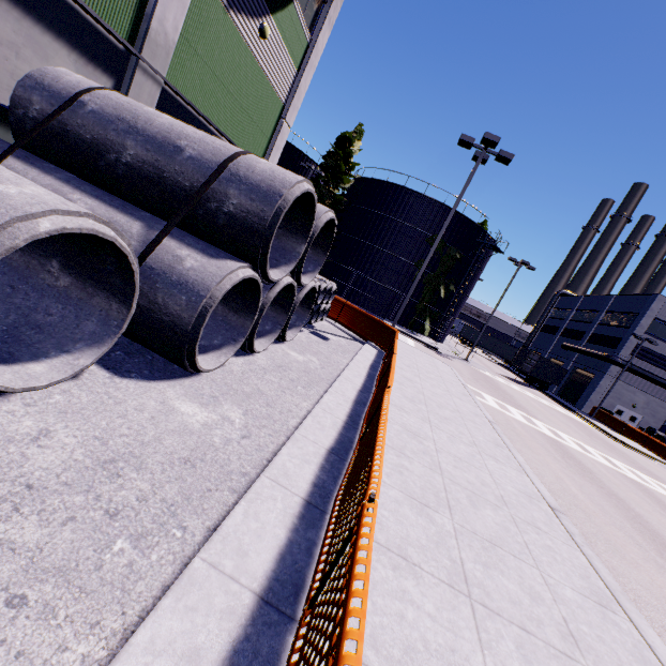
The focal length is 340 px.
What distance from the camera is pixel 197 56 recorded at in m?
10.5

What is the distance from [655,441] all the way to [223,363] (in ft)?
129

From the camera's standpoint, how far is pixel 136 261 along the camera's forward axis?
4.25 meters

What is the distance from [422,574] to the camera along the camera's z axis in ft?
11.5

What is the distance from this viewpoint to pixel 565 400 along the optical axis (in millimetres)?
43750

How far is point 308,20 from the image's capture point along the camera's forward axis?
48.7 ft

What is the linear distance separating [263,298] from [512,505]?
6.01 metres

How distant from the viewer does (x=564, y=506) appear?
806cm

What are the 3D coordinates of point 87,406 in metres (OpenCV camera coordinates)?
(-2.73, 0.82, 3.78)

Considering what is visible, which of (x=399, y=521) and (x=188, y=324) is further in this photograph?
(x=188, y=324)

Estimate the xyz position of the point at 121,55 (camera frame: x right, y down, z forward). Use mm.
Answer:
(-5213, -6839, 8485)

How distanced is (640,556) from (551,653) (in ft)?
20.7

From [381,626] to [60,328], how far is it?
4853 millimetres

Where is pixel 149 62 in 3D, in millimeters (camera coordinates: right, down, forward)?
(-4796, -7048, 8989)

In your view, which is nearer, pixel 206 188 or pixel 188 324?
pixel 188 324

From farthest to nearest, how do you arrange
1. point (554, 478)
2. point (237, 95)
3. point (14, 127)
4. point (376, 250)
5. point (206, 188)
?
point (376, 250) → point (237, 95) → point (554, 478) → point (14, 127) → point (206, 188)

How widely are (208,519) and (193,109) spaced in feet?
41.1

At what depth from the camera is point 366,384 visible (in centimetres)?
905

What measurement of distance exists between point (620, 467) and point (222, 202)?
840 inches

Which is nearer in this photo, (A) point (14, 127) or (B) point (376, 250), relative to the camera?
(A) point (14, 127)

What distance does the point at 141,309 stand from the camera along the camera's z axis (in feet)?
16.4

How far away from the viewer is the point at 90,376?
4303 millimetres

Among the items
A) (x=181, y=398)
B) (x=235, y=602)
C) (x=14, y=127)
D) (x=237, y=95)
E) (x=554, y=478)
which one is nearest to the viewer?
(x=235, y=602)
